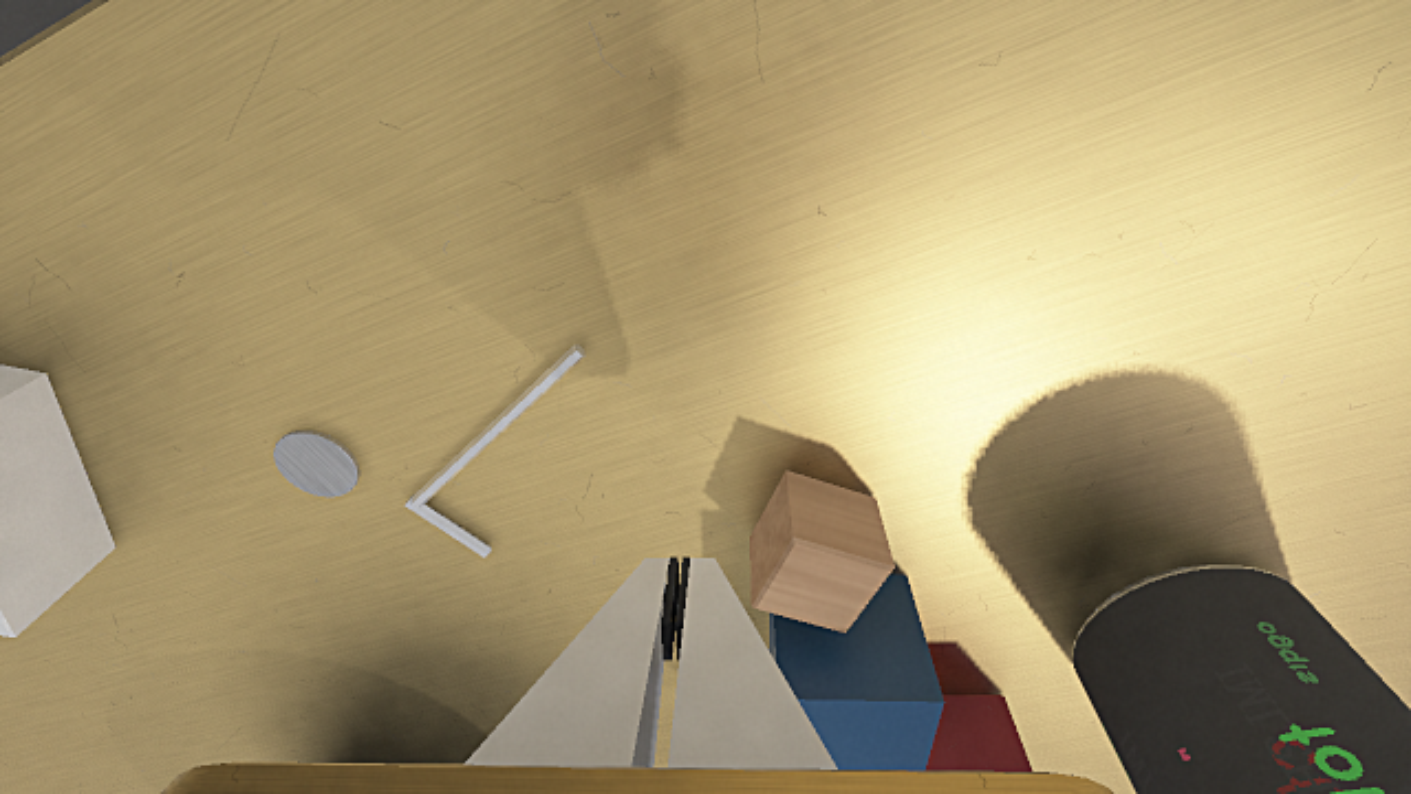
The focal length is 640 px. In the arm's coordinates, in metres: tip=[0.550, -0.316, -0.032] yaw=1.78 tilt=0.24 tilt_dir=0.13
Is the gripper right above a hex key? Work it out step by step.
Hex key: pixel (479, 446)
Going straight down, the gripper lands at: (692, 454)
Error right in the image ≈ -0.063 m
Error up in the image ≈ 0.004 m
Image right, in the arm's axes = (cos(yaw), sin(yaw)) = (cos(1.78), sin(1.78)) = (-0.208, 0.978)
Image up, in the arm's axes = (-sin(yaw), cos(yaw)) = (-0.978, -0.208)
Move = error right * image right + error up * image up = -0.063 * (-0.208, 0.978) + 0.004 * (-0.978, -0.208) = (0.009, -0.062) m
New position = tip + move = (0.550, -0.316) + (0.009, -0.062) = (0.559, -0.378) m
Length of the move = sqrt(0.009^2 + (-0.062)^2) = 0.063 m
Lined up (within 0.02 m)? 0.063 >= 0.02, so no
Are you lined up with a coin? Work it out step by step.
Coin: pixel (316, 464)
Going straight down, the gripper lands at: (692, 454)
Error right in the image ≈ -0.118 m
Error up in the image ≈ -0.005 m
Image right, in the arm's axes = (cos(yaw), sin(yaw)) = (cos(1.78), sin(1.78)) = (-0.208, 0.978)
Image up, in the arm's axes = (-sin(yaw), cos(yaw)) = (-0.978, -0.208)
Move = error right * image right + error up * image up = -0.118 * (-0.208, 0.978) + (-0.005) * (-0.978, -0.208) = (0.029, -0.114) m
New position = tip + move = (0.550, -0.316) + (0.029, -0.114) = (0.579, -0.430) m
Length of the move = sqrt(0.029^2 + (-0.114)^2) = 0.118 m
Lined up (within 0.02 m)? 0.118 >= 0.02, so no
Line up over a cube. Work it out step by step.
Cube: pixel (819, 552)
Going straight down, the gripper lands at: (692, 454)
Error right in the image ≈ 0.035 m
Error up in the image ≈ -0.009 m
Image right, in the arm's axes = (cos(yaw), sin(yaw)) = (cos(1.78), sin(1.78)) = (-0.208, 0.978)
Image up, in the arm's axes = (-sin(yaw), cos(yaw)) = (-0.978, -0.208)
Move = error right * image right + error up * image up = 0.035 * (-0.208, 0.978) + (-0.009) * (-0.978, -0.208) = (0.002, 0.036) m
New position = tip + move = (0.550, -0.316) + (0.002, 0.036) = (0.552, -0.280) m
Length of the move = sqrt(0.002^2 + 0.036^2) = 0.036 m
Already lined up (within 0.02 m)? 0.036 >= 0.02, so no
